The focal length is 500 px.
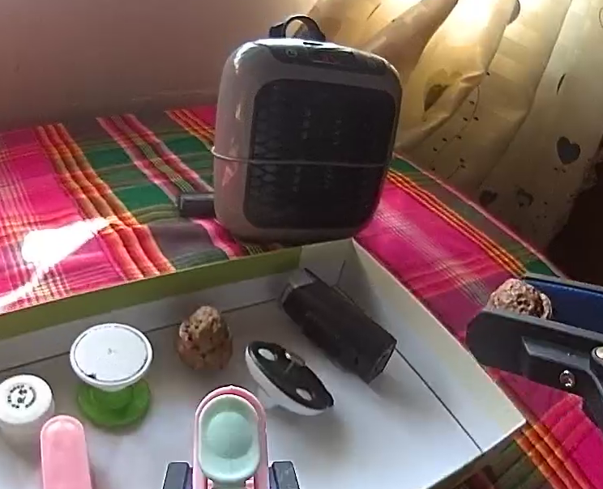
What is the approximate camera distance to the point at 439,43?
65.7cm

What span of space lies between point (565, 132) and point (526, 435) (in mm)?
718

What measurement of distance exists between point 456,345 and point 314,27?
0.750 ft

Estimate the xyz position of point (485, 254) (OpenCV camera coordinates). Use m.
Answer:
(0.155, 0.003, 0.404)

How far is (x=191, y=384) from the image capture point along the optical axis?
221 mm

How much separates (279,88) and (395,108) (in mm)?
79

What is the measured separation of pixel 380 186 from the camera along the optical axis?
33.5 cm

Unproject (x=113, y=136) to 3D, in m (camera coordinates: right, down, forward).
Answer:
(-0.173, -0.109, 0.447)

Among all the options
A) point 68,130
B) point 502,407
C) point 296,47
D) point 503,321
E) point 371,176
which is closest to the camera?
point 503,321

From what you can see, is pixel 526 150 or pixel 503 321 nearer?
pixel 503 321

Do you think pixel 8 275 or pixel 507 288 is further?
pixel 8 275

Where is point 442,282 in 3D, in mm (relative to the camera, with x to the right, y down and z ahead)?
(101, 24, 349)

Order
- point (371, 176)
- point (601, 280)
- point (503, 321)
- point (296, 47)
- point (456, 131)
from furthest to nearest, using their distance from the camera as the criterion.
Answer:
point (601, 280), point (456, 131), point (371, 176), point (296, 47), point (503, 321)

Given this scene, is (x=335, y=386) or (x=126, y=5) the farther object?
(x=126, y=5)

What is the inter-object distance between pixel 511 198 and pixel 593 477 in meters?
0.74

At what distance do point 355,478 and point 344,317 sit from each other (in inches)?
3.15

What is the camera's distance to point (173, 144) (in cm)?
44.9

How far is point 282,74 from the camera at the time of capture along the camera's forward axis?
10.77 inches

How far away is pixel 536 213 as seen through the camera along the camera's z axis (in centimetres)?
89.0

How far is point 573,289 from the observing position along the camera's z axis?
15.8cm

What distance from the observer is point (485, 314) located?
5.69 inches

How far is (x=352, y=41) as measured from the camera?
54.9 centimetres

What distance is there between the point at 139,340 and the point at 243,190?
0.13 metres
